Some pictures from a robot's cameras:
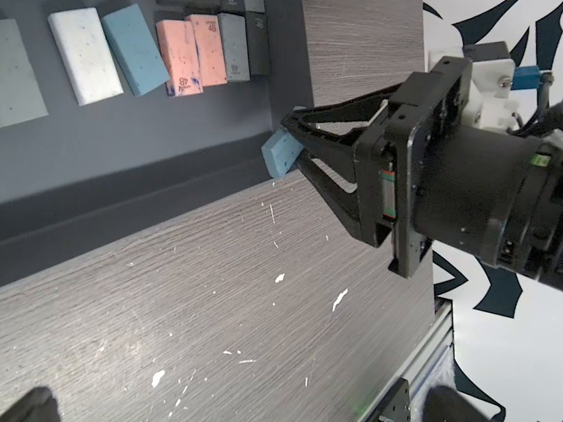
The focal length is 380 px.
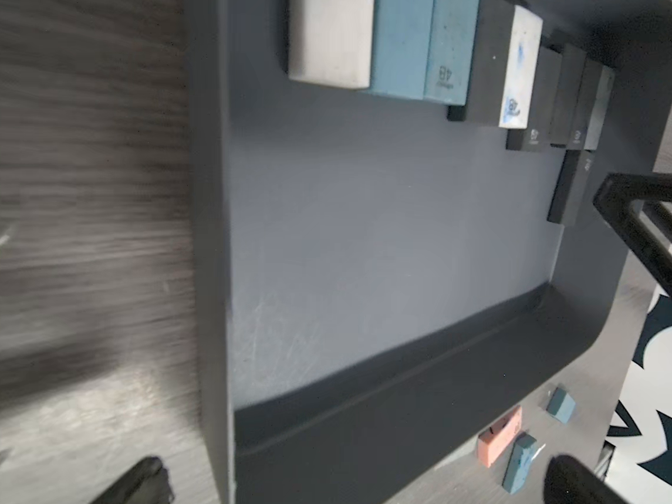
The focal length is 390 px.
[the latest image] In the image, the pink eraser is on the right.
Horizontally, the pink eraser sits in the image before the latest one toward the left.
